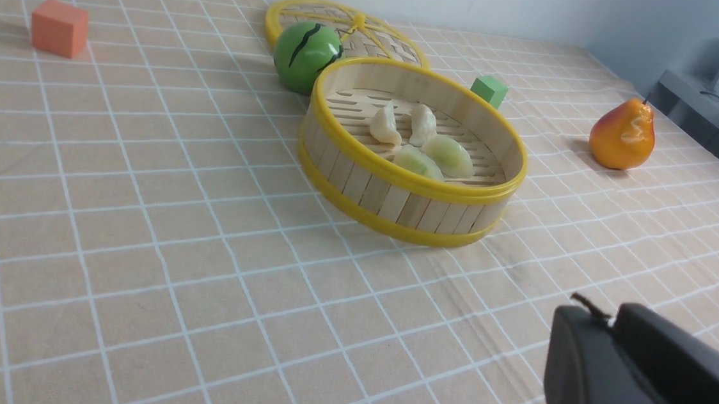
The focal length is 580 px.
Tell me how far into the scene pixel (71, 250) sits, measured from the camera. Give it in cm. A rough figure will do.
About 41 cm.
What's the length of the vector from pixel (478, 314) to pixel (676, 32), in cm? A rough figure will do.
Close to 97 cm.
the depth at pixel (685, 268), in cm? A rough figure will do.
69 cm, roughly.
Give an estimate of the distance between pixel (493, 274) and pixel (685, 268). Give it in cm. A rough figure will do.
~30 cm
